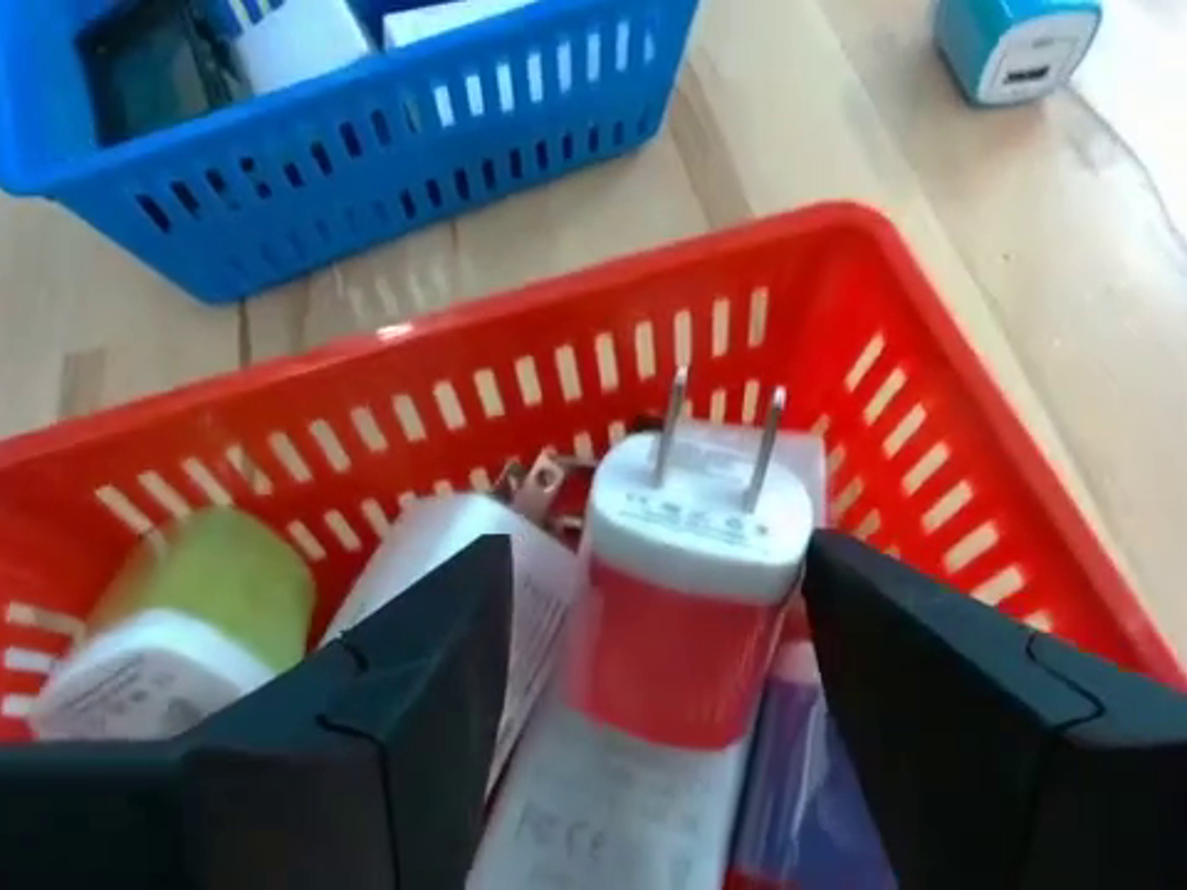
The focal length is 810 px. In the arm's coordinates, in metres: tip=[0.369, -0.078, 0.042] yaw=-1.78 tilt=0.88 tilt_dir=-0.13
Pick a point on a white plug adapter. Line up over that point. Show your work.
White plug adapter: at (663, 616)
Going straight down, the gripper lands at: (676, 574)
Offset right in the image ≈ -0.002 m
Offset up in the image ≈ -0.006 m
Image right, in the arm's axes = (cos(yaw), sin(yaw)) = (cos(-1.78), sin(-1.78)) = (-0.208, -0.978)
Image up, in the arm's axes = (-sin(yaw), cos(yaw)) = (0.978, -0.208)
Move = offset right * image right + offset up * image up = -0.002 * (-0.208, -0.978) + (-0.006) * (0.978, -0.208) = (-0.005, 0.003) m
New position = tip + move = (0.369, -0.078) + (-0.005, 0.003) = (0.364, -0.075) m
Length of the move = sqrt((-0.005)^2 + 0.003^2) = 0.006 m
Already lined up (within 0.02 m)? 0.006 < 0.02, so yes
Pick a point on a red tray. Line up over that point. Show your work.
Red tray: at (975, 517)
Going straight down, the gripper lands at: (676, 574)
Offset right in the image ≈ 0.047 m
Offset up in the image ≈ 0.012 m
Image right, in the arm's axes = (cos(yaw), sin(yaw)) = (cos(-1.78), sin(-1.78)) = (-0.208, -0.978)
Image up, in the arm's axes = (-sin(yaw), cos(yaw)) = (0.978, -0.208)
Move = offset right * image right + offset up * image up = 0.047 * (-0.208, -0.978) + 0.012 * (0.978, -0.208) = (0.002, -0.048) m
New position = tip + move = (0.369, -0.078) + (0.002, -0.048) = (0.371, -0.126) m
Length of the move = sqrt(0.002^2 + (-0.048)^2) = 0.048 m
Already lined up (within 0.02 m)? 0.048 >= 0.02, so no
